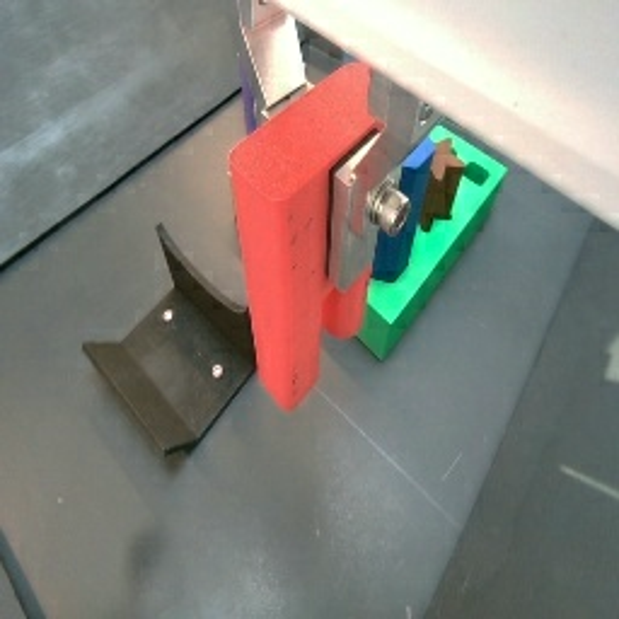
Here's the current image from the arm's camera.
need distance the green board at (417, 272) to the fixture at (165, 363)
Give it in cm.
About 25.2cm, straight-line.
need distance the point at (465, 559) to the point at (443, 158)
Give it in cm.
About 26.3cm, straight-line.
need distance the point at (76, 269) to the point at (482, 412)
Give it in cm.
About 45.0cm, straight-line.
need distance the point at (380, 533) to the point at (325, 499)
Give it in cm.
About 4.9cm, straight-line.
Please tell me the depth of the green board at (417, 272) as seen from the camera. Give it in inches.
Maybe 14.3in.
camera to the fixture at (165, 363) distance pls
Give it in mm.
The fixture at (165, 363) sits about 367mm away.
